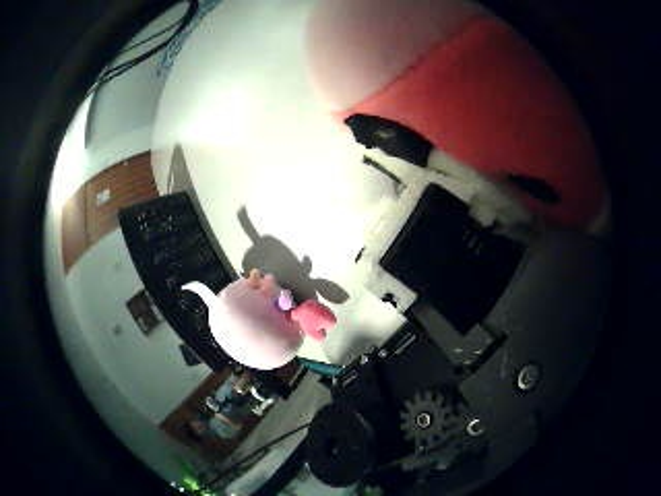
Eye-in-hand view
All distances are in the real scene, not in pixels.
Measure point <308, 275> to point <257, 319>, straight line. Around 6.3 cm.
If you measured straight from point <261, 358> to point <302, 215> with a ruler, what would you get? That's roughly 14.4 cm.
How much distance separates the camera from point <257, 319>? Looks like 12.0 cm.
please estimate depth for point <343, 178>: Around 9.5 cm.
